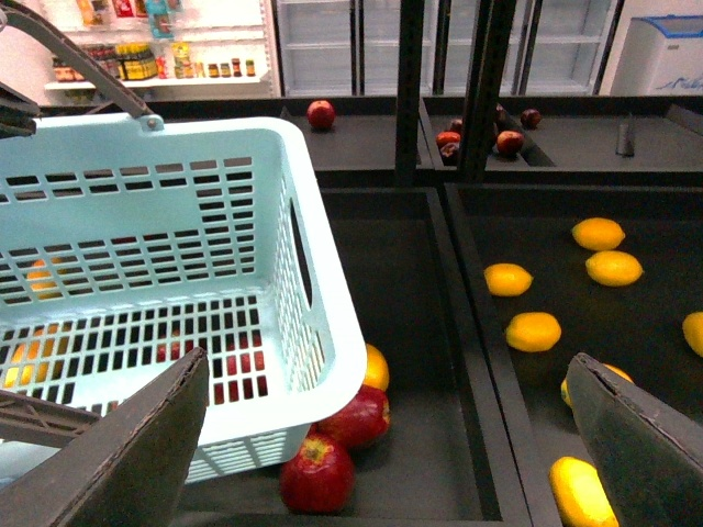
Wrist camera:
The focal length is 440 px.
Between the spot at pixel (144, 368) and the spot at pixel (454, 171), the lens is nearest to the spot at pixel (144, 368).
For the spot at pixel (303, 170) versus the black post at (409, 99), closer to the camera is the spot at pixel (303, 170).
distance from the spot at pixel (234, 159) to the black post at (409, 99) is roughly fifty-three centimetres
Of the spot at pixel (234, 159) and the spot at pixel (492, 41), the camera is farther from the spot at pixel (492, 41).
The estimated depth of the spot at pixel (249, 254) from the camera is forty-six centimetres.
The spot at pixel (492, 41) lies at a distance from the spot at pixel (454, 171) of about twenty-five centimetres.
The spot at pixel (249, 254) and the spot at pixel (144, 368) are fifteen centimetres apart.
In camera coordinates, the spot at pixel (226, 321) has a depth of forty-seven centimetres.
